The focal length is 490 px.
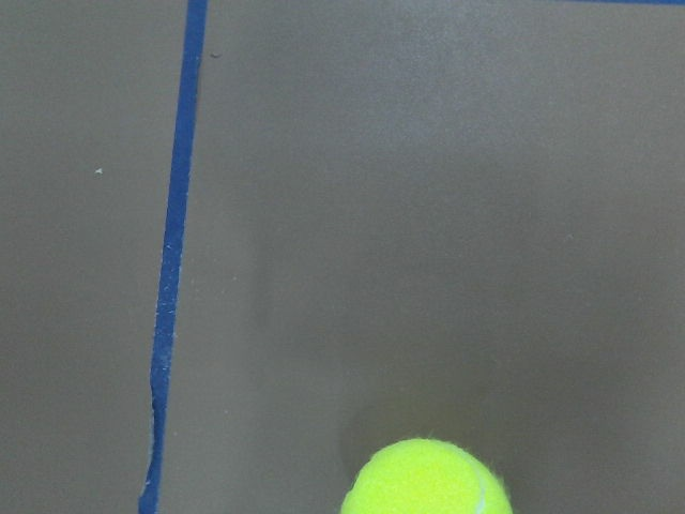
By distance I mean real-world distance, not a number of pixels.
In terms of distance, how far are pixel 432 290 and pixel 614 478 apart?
119mm

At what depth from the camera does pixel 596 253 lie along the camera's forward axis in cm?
23.0

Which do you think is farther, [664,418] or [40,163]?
[40,163]

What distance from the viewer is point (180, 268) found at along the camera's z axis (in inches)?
9.47

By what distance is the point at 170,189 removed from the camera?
242 mm

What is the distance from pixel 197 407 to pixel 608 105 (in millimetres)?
242

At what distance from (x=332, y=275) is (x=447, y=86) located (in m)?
0.106

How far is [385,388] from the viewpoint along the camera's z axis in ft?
0.763

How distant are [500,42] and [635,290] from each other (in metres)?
0.133

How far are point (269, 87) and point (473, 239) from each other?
12.3 cm

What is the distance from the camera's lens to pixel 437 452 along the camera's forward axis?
20.1 cm

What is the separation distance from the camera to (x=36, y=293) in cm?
24.5

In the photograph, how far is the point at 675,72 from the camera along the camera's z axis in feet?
0.757

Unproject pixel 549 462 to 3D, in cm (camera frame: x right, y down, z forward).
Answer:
(9.5, 9.5, 22.7)

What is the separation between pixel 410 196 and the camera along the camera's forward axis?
0.774 ft

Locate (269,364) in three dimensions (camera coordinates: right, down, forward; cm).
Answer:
(-3.5, 5.2, 23.6)

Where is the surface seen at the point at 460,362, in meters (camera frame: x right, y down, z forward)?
(0.055, 0.050, 0.231)

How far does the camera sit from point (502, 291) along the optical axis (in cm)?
23.2

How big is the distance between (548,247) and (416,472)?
11.8 cm
